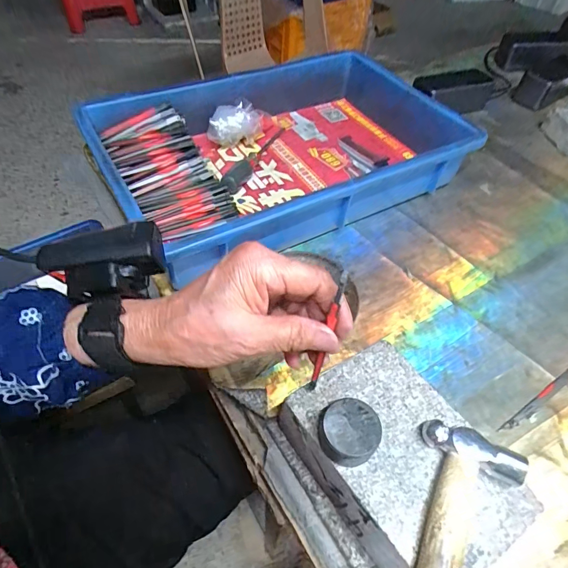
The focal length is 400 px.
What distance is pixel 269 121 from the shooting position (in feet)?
1.94

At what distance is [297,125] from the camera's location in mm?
607

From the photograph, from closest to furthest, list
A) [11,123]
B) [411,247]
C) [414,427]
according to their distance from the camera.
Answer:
[414,427]
[411,247]
[11,123]

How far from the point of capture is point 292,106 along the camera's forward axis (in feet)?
2.11

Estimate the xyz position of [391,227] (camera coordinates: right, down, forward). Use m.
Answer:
(0.133, -0.070, 0.494)

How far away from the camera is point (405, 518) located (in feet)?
0.78

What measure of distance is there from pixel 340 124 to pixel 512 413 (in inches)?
18.51

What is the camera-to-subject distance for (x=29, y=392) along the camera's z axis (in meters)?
0.24

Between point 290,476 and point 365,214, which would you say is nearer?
point 290,476

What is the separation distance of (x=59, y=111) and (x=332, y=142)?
122.5 centimetres

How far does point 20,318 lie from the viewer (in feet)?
0.77

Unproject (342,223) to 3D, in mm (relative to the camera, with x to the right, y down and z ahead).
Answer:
(68, -70, 466)

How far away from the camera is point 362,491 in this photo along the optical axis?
0.25m

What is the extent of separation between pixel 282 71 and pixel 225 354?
1.608 ft

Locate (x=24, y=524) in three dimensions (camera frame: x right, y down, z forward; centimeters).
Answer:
(-19.3, 17.9, 29.8)

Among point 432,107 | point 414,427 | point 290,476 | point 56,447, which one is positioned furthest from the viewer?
point 432,107

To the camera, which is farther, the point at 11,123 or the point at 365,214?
the point at 11,123

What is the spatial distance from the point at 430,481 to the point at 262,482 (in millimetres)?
140

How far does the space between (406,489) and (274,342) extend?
0.416 feet

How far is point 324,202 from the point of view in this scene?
410 millimetres

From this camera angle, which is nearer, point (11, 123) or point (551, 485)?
point (551, 485)

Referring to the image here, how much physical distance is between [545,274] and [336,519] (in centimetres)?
35.8

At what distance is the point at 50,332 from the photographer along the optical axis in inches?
9.13
